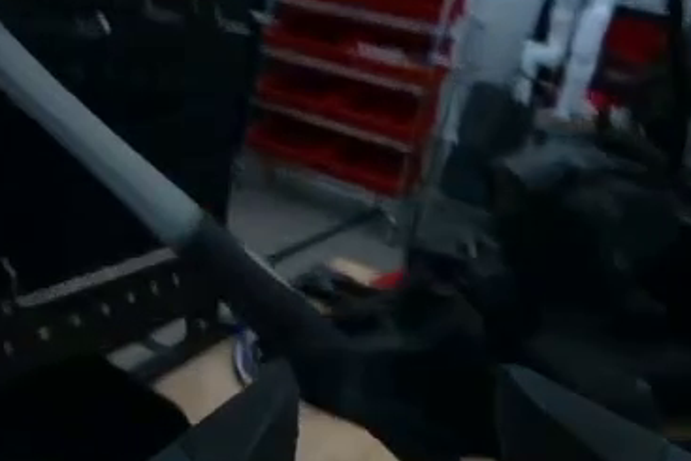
Looking at this frame, should the TCP go left to align with the grey shaft @ <166, 202>? Answer yes or no.
Answer: yes
Given the gripper's current pointing direction, how far ahead of the fingertips is the grey shaft @ <166, 202>? I need it in millimetres. Number only.
Answer: 126
Give the up/down error between the gripper's forward axis and the grey shaft @ <166, 202>, measured in the wrist camera view. I need it in millimetres.
Answer: 7 up
